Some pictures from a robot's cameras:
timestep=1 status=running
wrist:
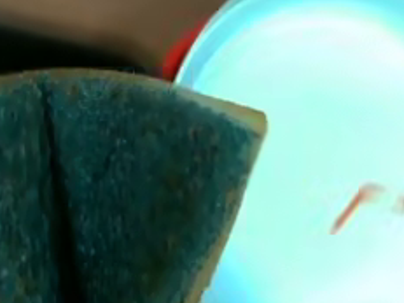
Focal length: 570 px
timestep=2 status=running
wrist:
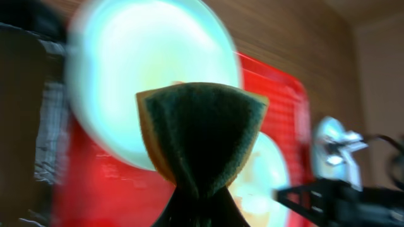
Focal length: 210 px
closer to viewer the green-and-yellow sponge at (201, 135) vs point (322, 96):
green-and-yellow sponge at (201, 135)
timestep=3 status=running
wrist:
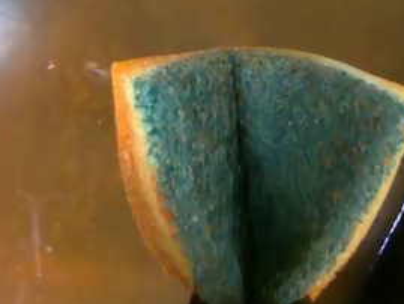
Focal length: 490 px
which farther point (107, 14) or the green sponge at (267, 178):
point (107, 14)
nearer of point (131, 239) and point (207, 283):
point (207, 283)
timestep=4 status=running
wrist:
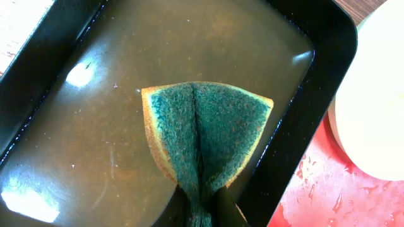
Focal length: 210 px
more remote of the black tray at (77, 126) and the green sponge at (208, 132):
black tray
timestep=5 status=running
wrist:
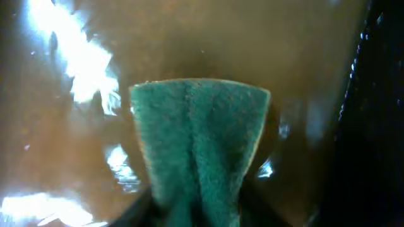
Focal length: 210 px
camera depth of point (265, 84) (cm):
10
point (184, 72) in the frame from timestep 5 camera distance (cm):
10
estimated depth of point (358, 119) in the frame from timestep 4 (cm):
22
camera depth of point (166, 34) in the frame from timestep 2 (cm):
23
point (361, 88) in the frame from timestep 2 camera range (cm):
74
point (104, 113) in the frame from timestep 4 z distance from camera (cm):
15
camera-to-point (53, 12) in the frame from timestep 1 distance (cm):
25
